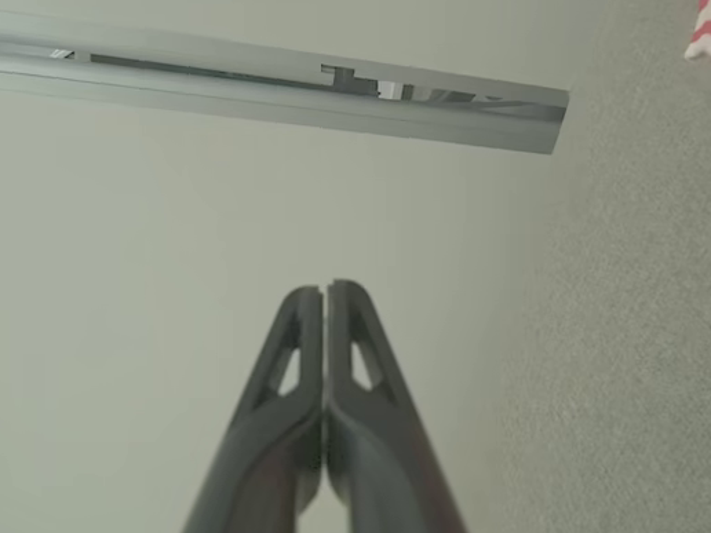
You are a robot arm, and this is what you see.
The distance from the camera to pixel [318, 59] comes out to 68.6 centimeters.
The distance from the camera to pixel [564, 424] comes out to 34.5 centimeters.
The distance from the camera to pixel [37, 214] comes out to 75.7 centimeters.
The distance from the camera to pixel [460, 164] comes out to 73.7 centimeters.
The distance from the camera to pixel [228, 360] comes out to 84.5 centimeters.
The distance from the camera to pixel [234, 91] comes out to 70.4 centimeters.
The direct distance between pixel [37, 214] and pixel [234, 91] works out to 27.3 centimeters.
